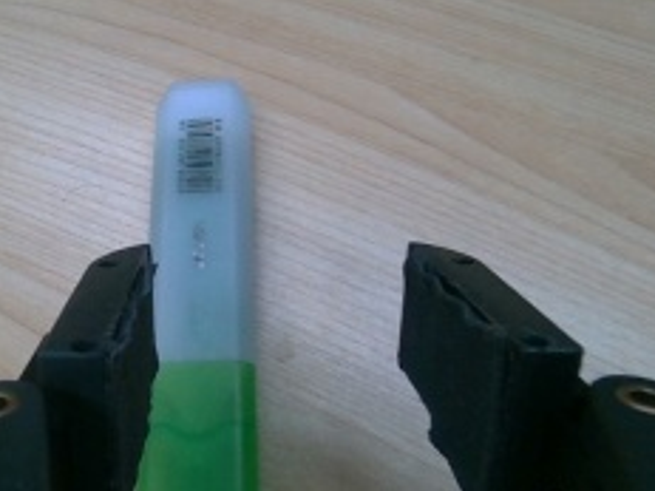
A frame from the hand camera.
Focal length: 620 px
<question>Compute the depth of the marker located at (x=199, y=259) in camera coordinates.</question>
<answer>about 136 mm</answer>
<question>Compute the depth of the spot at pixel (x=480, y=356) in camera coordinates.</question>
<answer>about 79 mm</answer>
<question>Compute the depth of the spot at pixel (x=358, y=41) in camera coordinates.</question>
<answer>about 192 mm</answer>
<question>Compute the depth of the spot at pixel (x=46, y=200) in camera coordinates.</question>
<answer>about 158 mm</answer>
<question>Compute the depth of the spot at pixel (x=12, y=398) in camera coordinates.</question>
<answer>about 62 mm</answer>
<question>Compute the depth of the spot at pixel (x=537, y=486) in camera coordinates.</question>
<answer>about 79 mm</answer>
